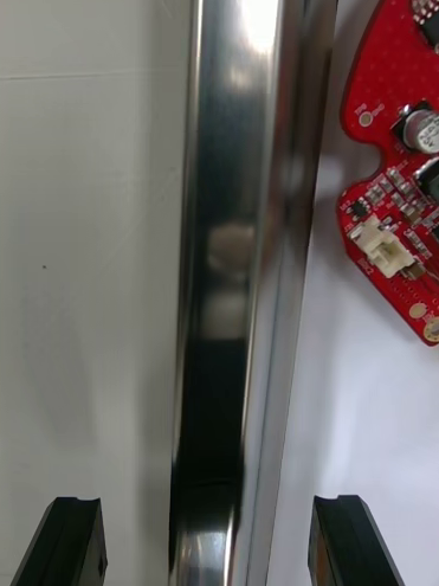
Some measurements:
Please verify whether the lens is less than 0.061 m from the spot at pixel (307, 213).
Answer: No
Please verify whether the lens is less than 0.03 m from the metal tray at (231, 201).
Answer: No
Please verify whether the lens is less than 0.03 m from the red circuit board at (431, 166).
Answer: No
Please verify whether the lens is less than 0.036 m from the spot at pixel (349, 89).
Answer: No
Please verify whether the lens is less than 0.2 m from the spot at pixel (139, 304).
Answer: Yes
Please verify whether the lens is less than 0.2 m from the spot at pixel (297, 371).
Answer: Yes
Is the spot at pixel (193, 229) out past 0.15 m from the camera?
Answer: No
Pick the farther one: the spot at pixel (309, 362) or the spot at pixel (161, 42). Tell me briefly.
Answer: Probably the spot at pixel (309, 362).
